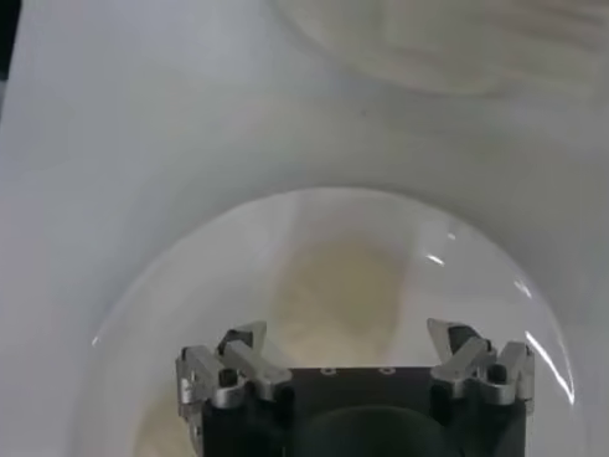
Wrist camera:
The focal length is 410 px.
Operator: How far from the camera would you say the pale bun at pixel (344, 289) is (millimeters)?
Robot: 259 mm
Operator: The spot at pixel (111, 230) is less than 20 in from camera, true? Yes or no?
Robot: Yes
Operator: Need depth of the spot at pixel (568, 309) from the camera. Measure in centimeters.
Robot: 27.0 cm
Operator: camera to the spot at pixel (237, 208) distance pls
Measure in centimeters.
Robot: 25.3 cm
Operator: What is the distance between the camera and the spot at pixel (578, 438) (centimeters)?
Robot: 26.5 cm
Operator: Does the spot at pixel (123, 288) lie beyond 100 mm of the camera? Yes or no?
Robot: Yes
